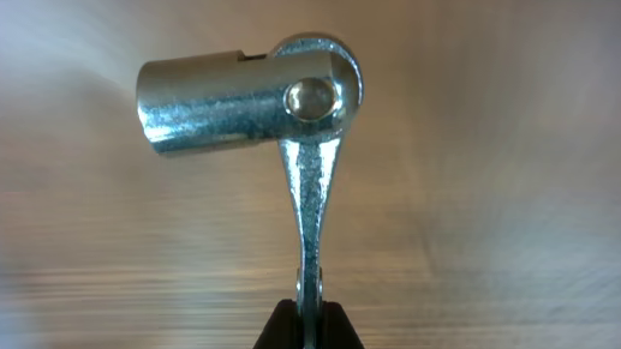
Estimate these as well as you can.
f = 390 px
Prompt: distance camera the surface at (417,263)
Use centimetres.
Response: Roughly 14.7 cm.

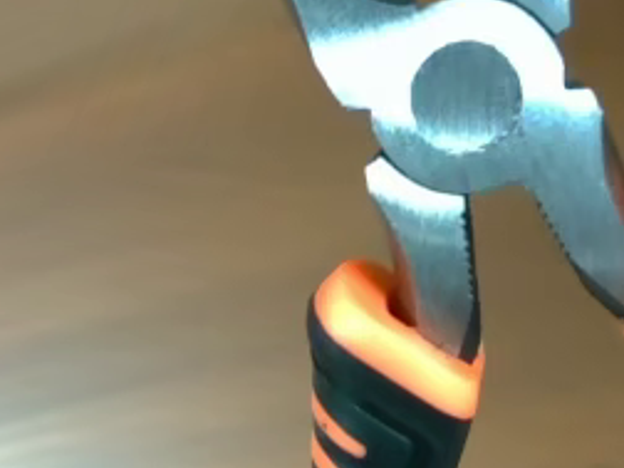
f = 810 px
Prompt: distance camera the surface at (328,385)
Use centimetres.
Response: Roughly 7.4 cm.

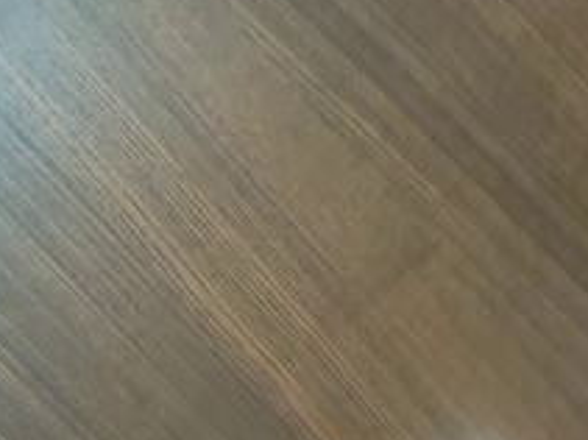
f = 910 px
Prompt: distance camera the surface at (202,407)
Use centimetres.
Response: Roughly 39.2 cm.

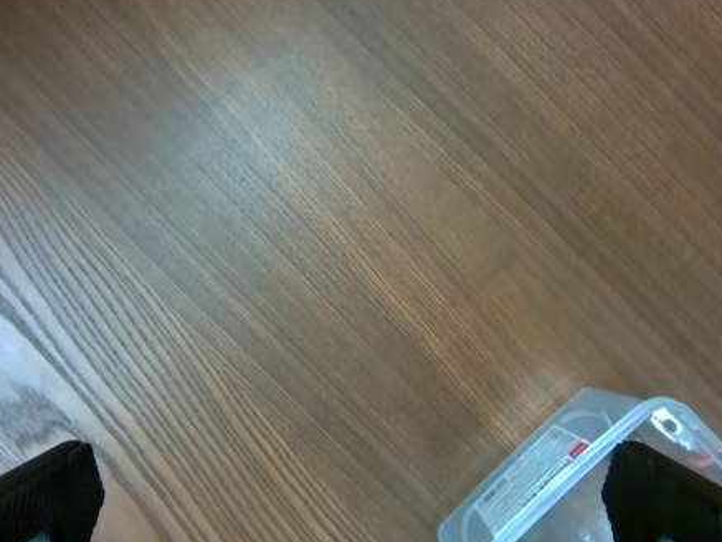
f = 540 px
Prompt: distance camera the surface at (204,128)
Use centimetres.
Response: Roughly 39.9 cm.

